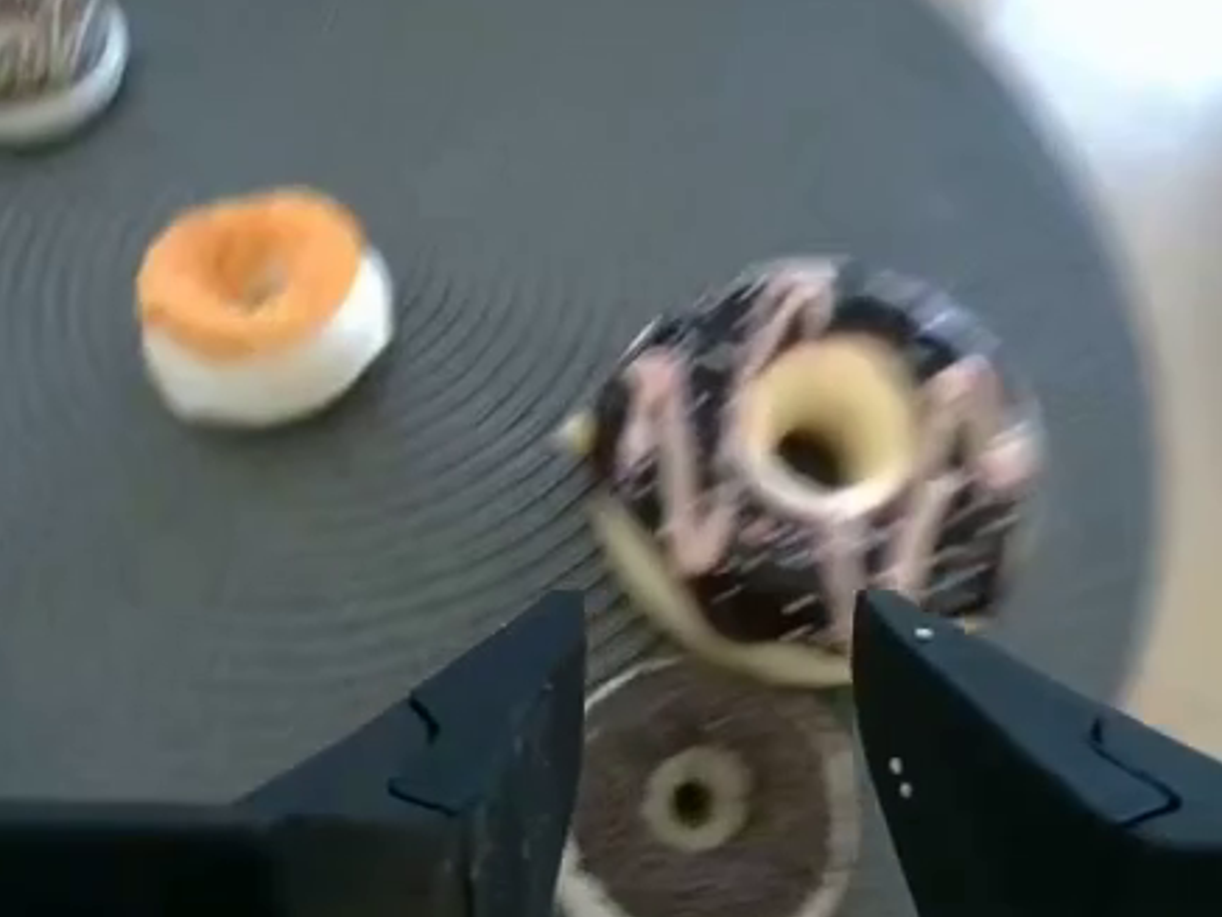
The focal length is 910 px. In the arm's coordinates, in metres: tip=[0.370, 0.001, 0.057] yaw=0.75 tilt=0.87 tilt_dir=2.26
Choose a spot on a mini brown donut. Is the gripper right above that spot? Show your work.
Mini brown donut: at (697, 800)
Going straight down, the gripper lands at: (649, 746)
Gap right in the image ≈ 0.008 m
Gap up in the image ≈ -0.009 m
Image right, in the arm's axes = (cos(yaw), sin(yaw)) = (cos(0.75), sin(0.75)) = (0.732, 0.682)
Image up, in the arm's axes = (-sin(yaw), cos(yaw)) = (-0.682, 0.732)
Move = gap right × image right + gap up × image up = 0.008 × (0.732, 0.682) + (-0.009) × (-0.682, 0.732) = (0.012, -0.001) m
New position = tip + move = (0.370, 0.001) + (0.012, -0.001) = (0.382, 0.000) m
Length of the move = √(0.012² + (-0.001)²) = 0.012 m
Lined up (within 0.02 m)? 0.012 < 0.02, so yes
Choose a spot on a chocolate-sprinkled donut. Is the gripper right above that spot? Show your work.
Chocolate-sprinkled donut: at (812, 487)
Going straight down, the gripper lands at: (649, 746)
Gap right in the image ≈ 0.026 m
Gap up in the image ≈ 0.038 m
Image right, in the arm's axes = (cos(yaw), sin(yaw)) = (cos(0.75), sin(0.75)) = (0.732, 0.682)
Image up, in the arm's axes = (-sin(yaw), cos(yaw)) = (-0.682, 0.732)
Move = gap right × image right + gap up × image up = 0.026 × (0.732, 0.682) + 0.038 × (-0.682, 0.732) = (-0.007, 0.046) m
New position = tip + move = (0.370, 0.001) + (-0.007, 0.046) = (0.363, 0.047) m
Length of the move = √((-0.007)² + 0.046²) = 0.047 m
Lined up (within 0.02 m)? 0.047 ≥ 0.02, so no
